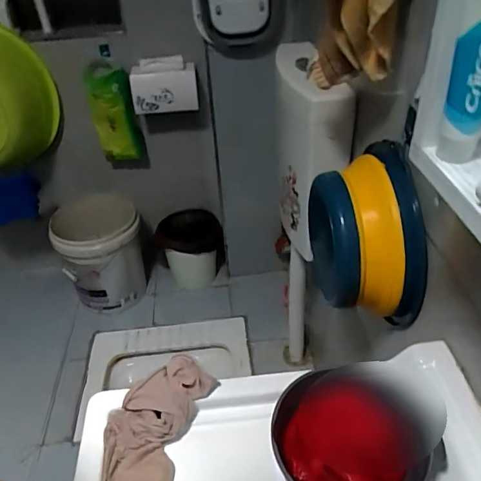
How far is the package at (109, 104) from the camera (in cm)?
148.5
